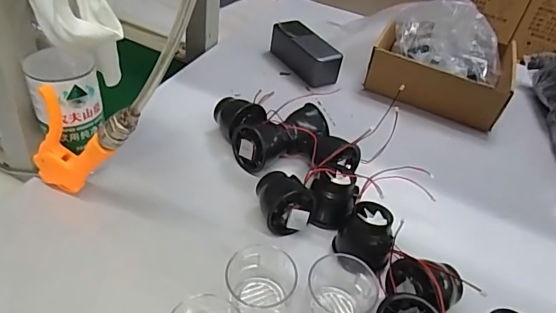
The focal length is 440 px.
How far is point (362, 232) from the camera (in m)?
0.42
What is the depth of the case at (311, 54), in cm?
72.4
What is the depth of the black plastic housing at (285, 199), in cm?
46.8
